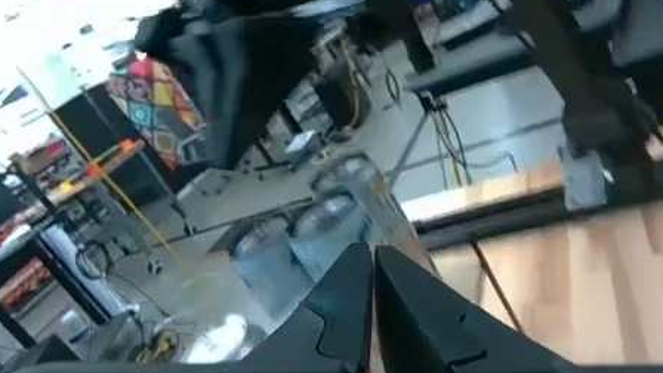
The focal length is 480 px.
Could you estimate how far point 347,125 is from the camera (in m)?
4.505

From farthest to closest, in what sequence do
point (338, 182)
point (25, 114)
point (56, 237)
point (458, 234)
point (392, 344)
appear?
point (25, 114), point (56, 237), point (458, 234), point (338, 182), point (392, 344)

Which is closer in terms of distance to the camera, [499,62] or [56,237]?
[499,62]

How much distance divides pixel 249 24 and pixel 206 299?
3033 mm

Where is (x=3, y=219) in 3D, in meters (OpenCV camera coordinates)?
(-1.988, 0.202, 2.870)

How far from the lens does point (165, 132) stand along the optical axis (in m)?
5.092

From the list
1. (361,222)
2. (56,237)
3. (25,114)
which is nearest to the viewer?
(361,222)

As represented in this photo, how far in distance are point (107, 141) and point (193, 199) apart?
1.055 m

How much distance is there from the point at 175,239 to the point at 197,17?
14.318 feet

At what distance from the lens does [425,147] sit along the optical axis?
3.384m

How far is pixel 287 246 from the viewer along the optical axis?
0.336 m

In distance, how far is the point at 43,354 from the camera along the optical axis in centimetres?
216.0

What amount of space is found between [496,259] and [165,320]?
9.498 ft

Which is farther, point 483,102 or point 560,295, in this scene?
point 483,102

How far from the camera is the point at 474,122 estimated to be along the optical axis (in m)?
3.380

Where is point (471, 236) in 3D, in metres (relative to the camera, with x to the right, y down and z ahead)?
(0.212, 0.075, 0.728)

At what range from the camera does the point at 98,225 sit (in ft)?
12.444

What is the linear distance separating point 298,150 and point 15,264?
91.91 inches

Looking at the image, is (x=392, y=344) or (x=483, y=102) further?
(x=483, y=102)

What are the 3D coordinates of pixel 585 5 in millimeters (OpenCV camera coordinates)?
(514, -367, 961)

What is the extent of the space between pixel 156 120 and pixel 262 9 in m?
5.161

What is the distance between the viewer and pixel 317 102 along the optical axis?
4.894 meters

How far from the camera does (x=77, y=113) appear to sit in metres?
4.411
